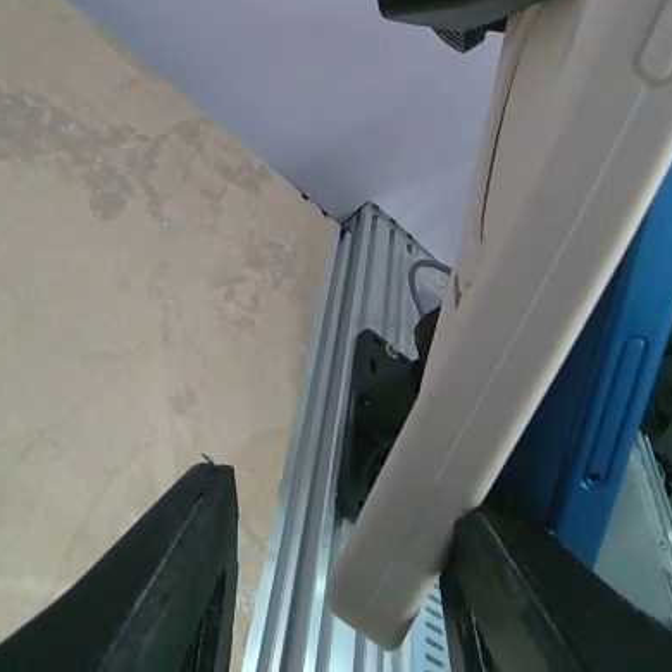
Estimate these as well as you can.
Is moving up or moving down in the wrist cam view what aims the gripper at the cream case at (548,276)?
Needs to go up.
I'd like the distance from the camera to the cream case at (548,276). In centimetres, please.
The depth is 7.4cm.
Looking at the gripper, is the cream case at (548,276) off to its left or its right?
Right.
